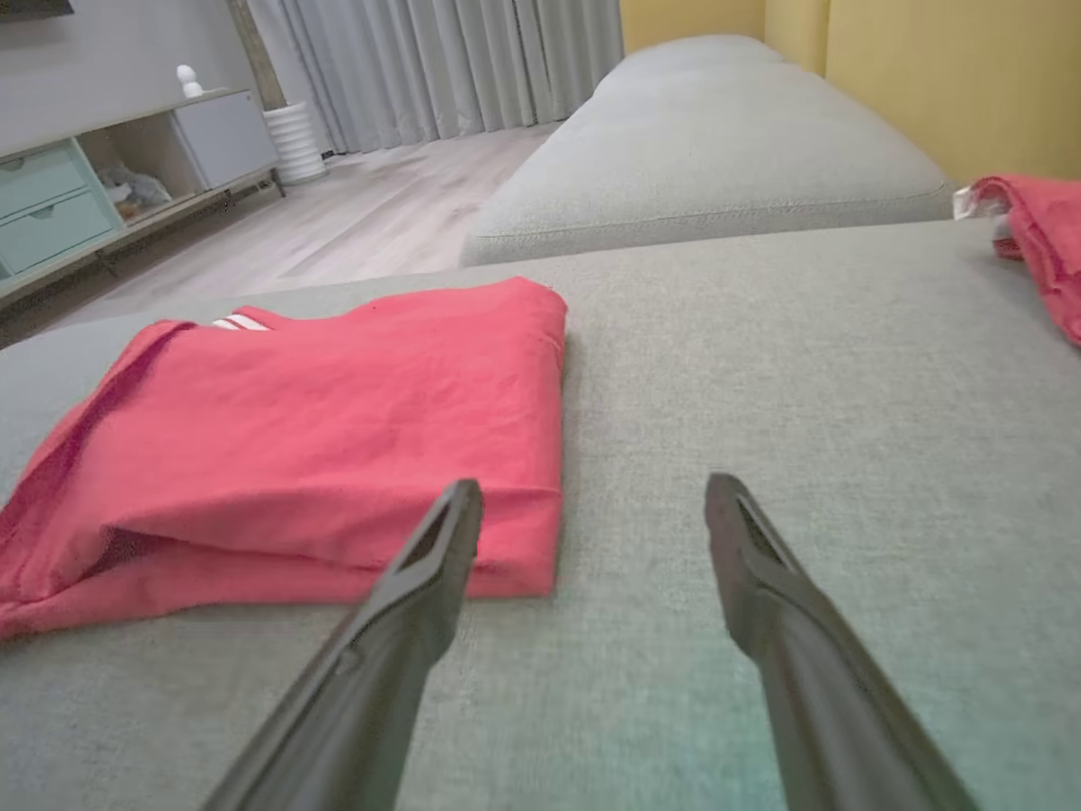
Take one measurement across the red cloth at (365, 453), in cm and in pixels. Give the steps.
True size ≈ 19.9 cm
Edges: (14, 490), (560, 433)
Apparent size = √((560 - 14)² + (490 - 433)²) = 549 px
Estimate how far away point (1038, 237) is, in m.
0.235
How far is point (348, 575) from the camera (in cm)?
17.2
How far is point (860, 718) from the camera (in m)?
0.062
